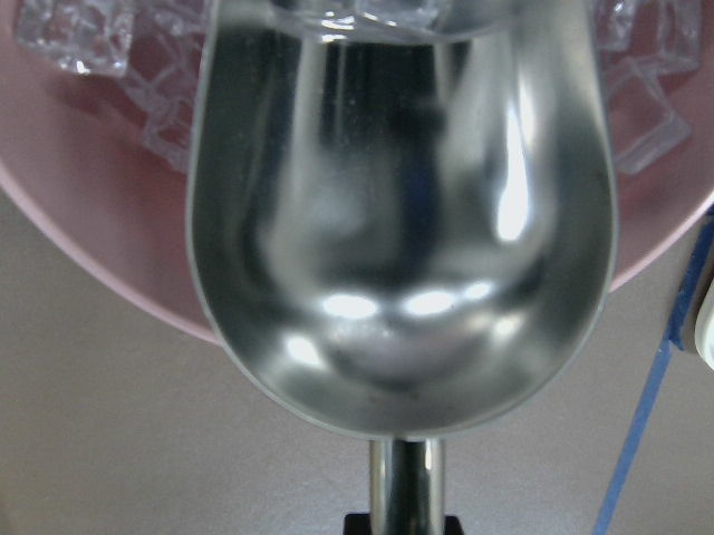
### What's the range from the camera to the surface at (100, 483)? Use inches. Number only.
10.2

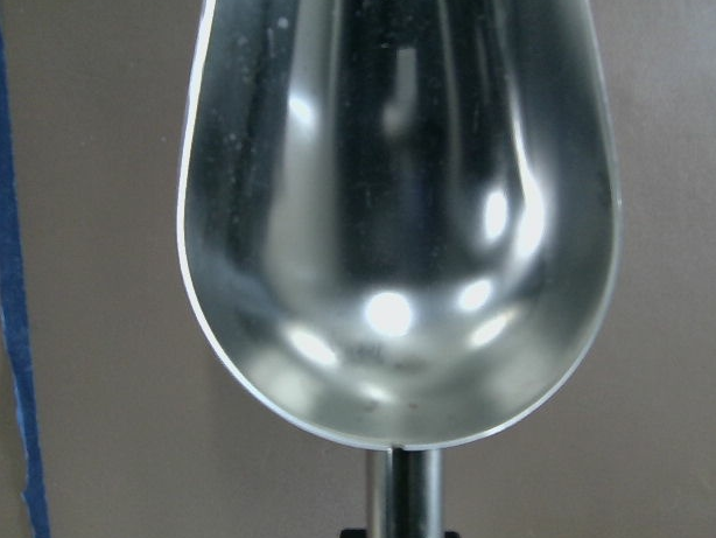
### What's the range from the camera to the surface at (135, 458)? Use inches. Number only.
9.0

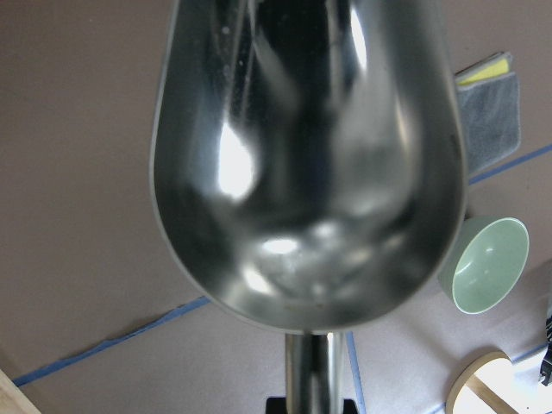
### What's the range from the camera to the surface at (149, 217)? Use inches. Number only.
14.0

